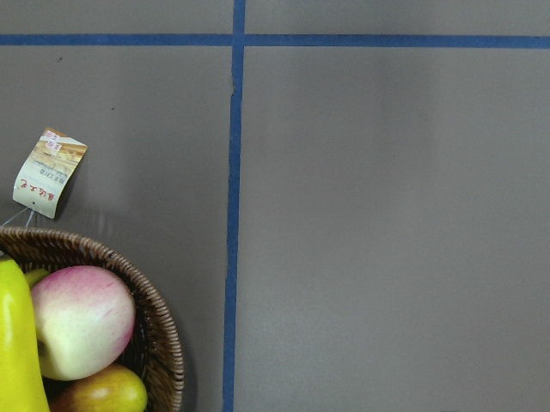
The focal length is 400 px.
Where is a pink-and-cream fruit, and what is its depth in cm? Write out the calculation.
Position in the image: (84, 309)
Edges: (79, 266), (91, 375)
Size in the image = √((91 - 79)² + (375 - 266)²) = 110 px
Real size ≈ 8.0 cm
Distance = focal length · real size / size in the image = 400 · 8.0 / 110 = 29.1 cm
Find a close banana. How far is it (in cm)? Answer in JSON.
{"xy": [21, 388], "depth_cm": 24.6}
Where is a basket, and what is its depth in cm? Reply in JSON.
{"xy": [153, 352], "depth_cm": 34.3}
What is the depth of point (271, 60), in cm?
34.1
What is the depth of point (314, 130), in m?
0.341
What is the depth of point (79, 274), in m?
0.299
